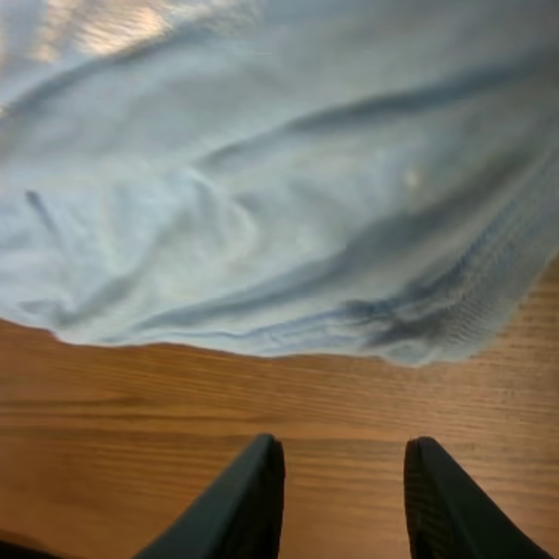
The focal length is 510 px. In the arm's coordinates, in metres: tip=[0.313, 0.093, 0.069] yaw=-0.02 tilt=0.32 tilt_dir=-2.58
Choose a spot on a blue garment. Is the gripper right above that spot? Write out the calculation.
Blue garment: at (261, 177)
Where the gripper would land: (410, 251)
Offset right in the image ≈ -0.048 m
Offset up in the image ≈ 0.019 m
Image right, in the arm's axes = (cos(yaw), sin(yaw)) = (cos(-0.02), sin(-0.02)) = (1.000, -0.020)
Image up, in the arm's axes = (-sin(yaw), cos(yaw)) = (0.020, 1.000)
Move = offset right × image right + offset up × image up = -0.048 × (1.000, -0.020) + 0.019 × (0.020, 1.000) = (-0.048, 0.020) m
New position = tip + move = (0.313, 0.093) + (-0.048, 0.020) = (0.265, 0.113) m
Distance to move = √((-0.048)² + 0.020²) = 0.052 m
Lined up (within 0.02 m)? 0.052 ≥ 0.02, so no
